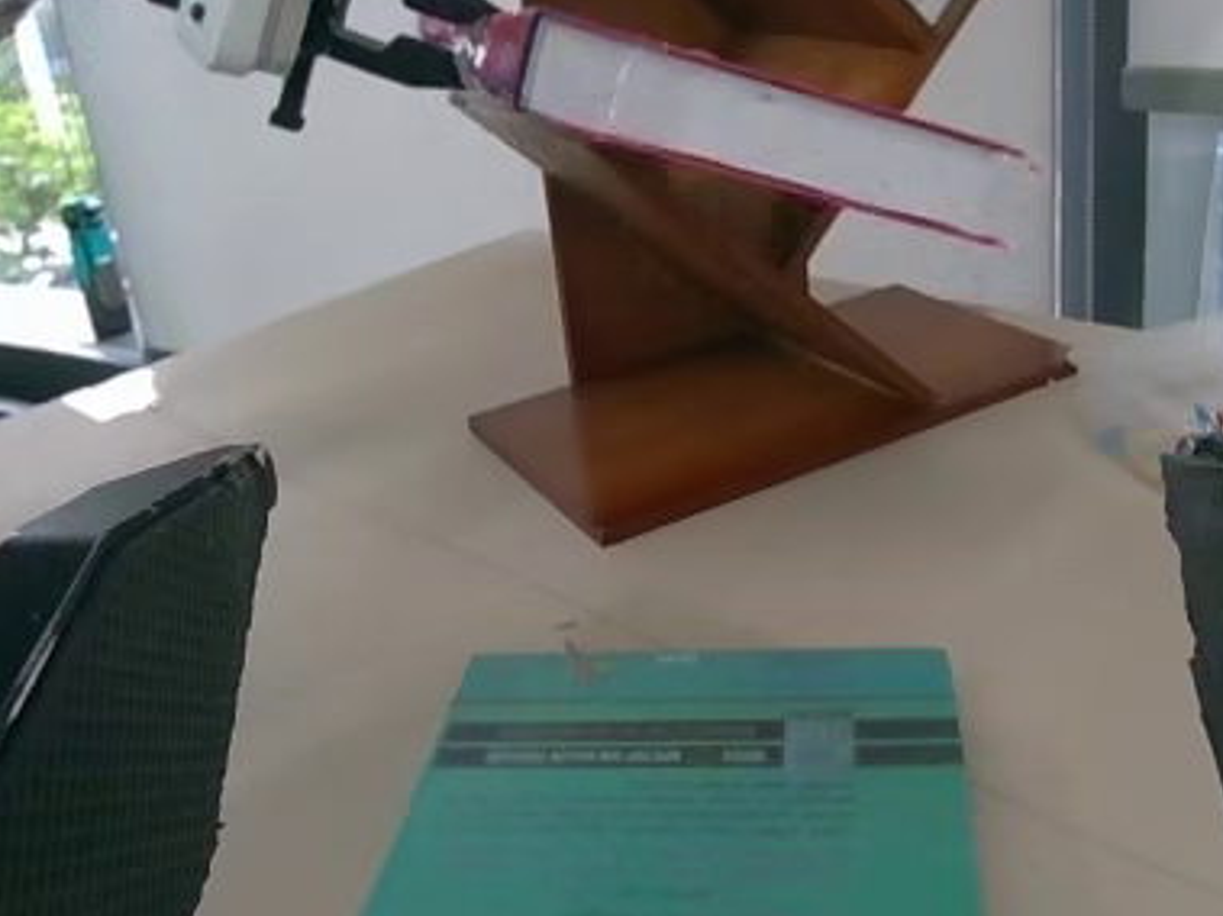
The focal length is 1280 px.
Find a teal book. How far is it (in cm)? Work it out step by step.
Location: (676, 891)
Endpoints: (375, 888), (979, 888)
Span in the image = 979 − 375 = 604 px
Actual span ≈ 16.0 cm
Depth = focal length × actual span ÷ span in the image = 1280 × 16.0 ÷ 604 = 33.9 cm
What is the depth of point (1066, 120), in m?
0.884
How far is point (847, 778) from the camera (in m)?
0.368
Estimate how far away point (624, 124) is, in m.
0.411
